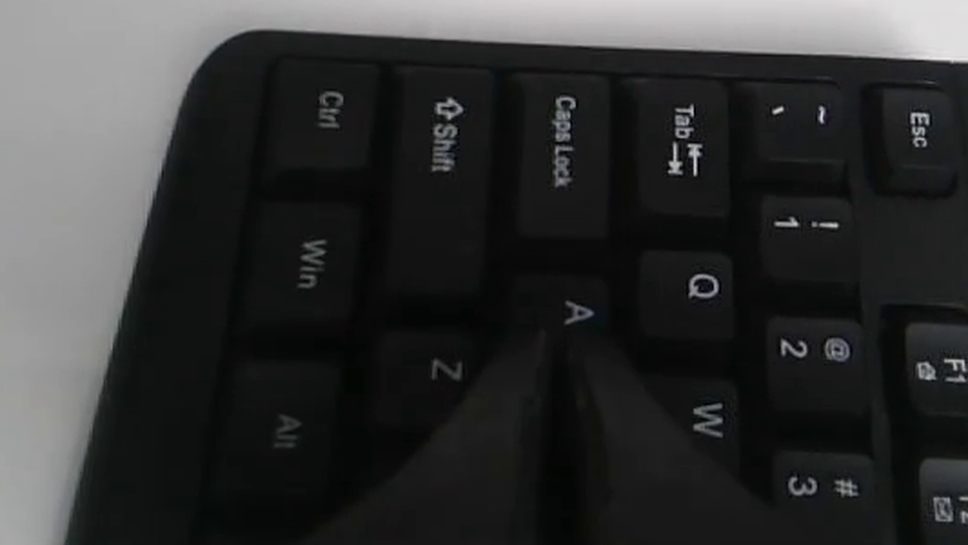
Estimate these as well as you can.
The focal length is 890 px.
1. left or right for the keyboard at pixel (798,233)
right
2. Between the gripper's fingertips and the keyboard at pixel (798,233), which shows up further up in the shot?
the keyboard at pixel (798,233)
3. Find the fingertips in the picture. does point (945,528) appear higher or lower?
lower
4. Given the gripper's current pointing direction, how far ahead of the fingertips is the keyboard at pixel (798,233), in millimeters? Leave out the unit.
26
